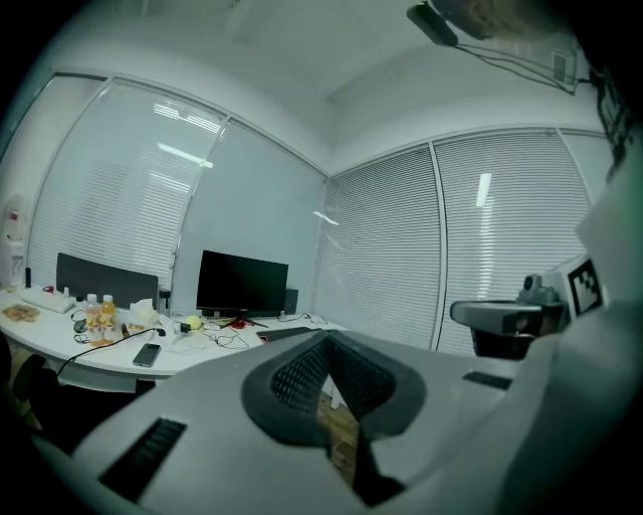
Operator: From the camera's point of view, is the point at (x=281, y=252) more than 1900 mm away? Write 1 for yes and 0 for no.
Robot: 0
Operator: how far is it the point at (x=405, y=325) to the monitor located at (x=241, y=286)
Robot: The monitor located at (x=241, y=286) lies at a distance from the point at (x=405, y=325) of about 116.7 cm.
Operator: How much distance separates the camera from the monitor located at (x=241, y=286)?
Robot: Seen from the camera, the monitor located at (x=241, y=286) lies at a depth of 93.6 cm.
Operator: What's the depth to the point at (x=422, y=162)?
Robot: The range from the camera to the point at (x=422, y=162) is 102.4 cm.
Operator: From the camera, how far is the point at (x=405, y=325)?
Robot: The point at (x=405, y=325) sits 95.1 cm from the camera.
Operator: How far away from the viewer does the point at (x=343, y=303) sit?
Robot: The depth of the point at (x=343, y=303) is 134.3 cm.
